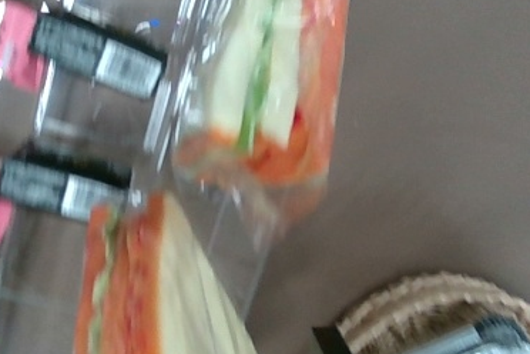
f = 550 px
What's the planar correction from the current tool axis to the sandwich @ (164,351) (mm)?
The sideways and vertical offset from the gripper's axis to the sandwich @ (164,351) is 1 millimeter to the left and 37 millimeters down.
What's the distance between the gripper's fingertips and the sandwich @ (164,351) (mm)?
The Euclidean distance from the gripper fingertips to the sandwich @ (164,351) is 70 millimeters.
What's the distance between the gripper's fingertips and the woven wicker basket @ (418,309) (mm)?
The Euclidean distance from the gripper fingertips to the woven wicker basket @ (418,309) is 340 millimeters.
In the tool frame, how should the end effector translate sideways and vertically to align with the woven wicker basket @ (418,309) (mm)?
Aligning the claw with the woven wicker basket @ (418,309) in gripper coordinates takes 186 millimeters to the right and 109 millimeters down.
